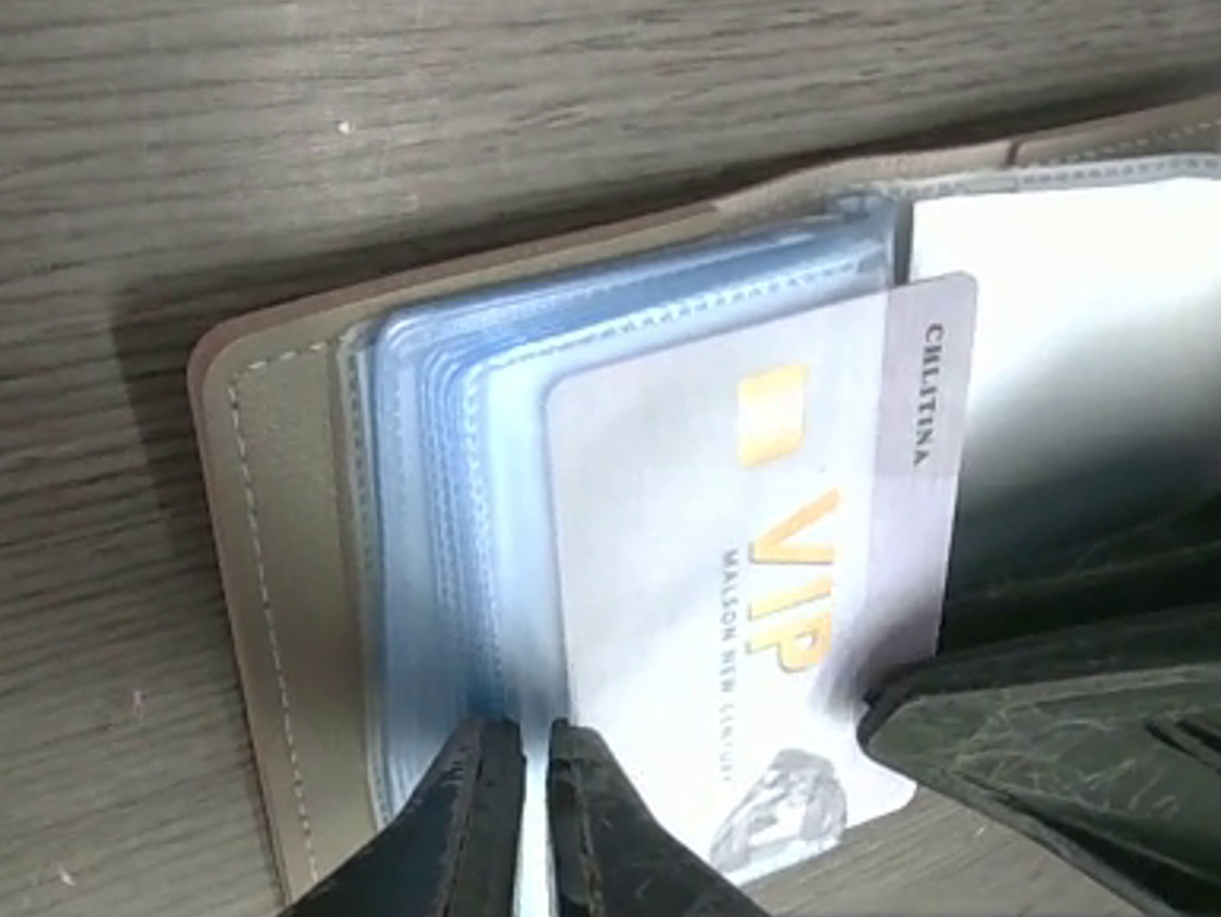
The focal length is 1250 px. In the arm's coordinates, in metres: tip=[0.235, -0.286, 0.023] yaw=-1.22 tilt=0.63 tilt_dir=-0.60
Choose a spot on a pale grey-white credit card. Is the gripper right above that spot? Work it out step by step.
Pale grey-white credit card: pixel (753, 477)
Going straight down, the gripper lands at: (481, 699)
Gap right in the image ≈ 0.026 m
Gap up in the image ≈ 0.031 m
Image right, in the arm's axes = (cos(yaw), sin(yaw)) = (cos(-1.22), sin(-1.22)) = (0.344, -0.939)
Image up, in the arm's axes = (-sin(yaw), cos(yaw)) = (0.939, 0.344)
Move = gap right × image right + gap up × image up = 0.026 × (0.344, -0.939) + 0.031 × (0.939, 0.344) = (0.038, -0.014) m
New position = tip + move = (0.235, -0.286) + (0.038, -0.014) = (0.273, -0.300) m
Length of the move = √(0.038² + (-0.014)²) = 0.040 m
Lined up (within 0.02 m)? 0.040 ≥ 0.02, so no
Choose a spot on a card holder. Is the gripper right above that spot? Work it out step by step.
Card holder: pixel (274, 420)
Going straight down, the gripper lands at: (481, 699)
Gap right in the image ≈ -0.024 m
Gap up in the image ≈ 0.044 m
Image right, in the arm's axes = (cos(yaw), sin(yaw)) = (cos(-1.22), sin(-1.22)) = (0.344, -0.939)
Image up, in the arm's axes = (-sin(yaw), cos(yaw)) = (0.939, 0.344)
Move = gap right × image right + gap up × image up = -0.024 × (0.344, -0.939) + 0.044 × (0.939, 0.344) = (0.033, 0.038) m
New position = tip + move = (0.235, -0.286) + (0.033, 0.038) = (0.268, -0.248) m
Length of the move = √(0.033² + 0.038²) = 0.050 m
Lined up (within 0.02 m)? 0.050 ≥ 0.02, so no
